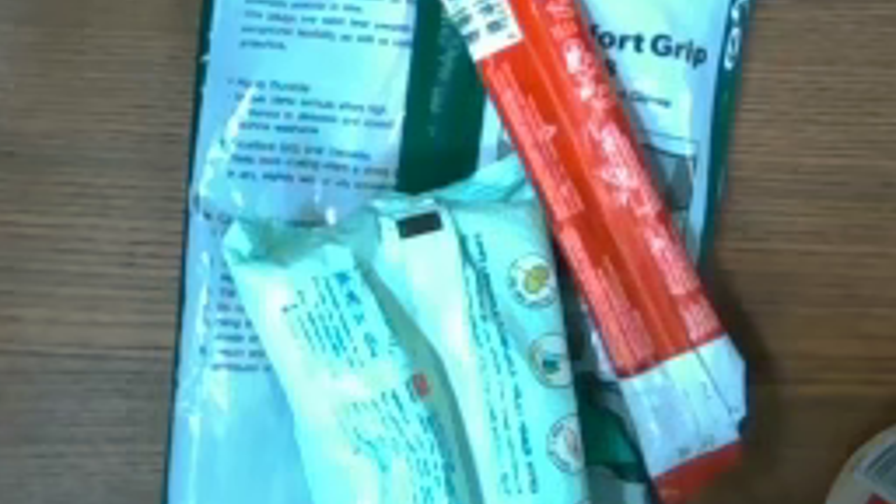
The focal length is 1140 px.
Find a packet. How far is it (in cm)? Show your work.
Position in the image: (397, 299)
Opposite edges: (306, 464), (576, 405)
Size in pixels = √((576 − 306)² + (464 − 405)²) = 276 px
Real size ≈ 6.2 cm
Distance = focal length × real size / size in pixels = 1140 × 6.2 / 276 = 25.6 cm
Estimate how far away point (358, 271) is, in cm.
25.1
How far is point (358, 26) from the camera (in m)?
0.281
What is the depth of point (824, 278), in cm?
30.3
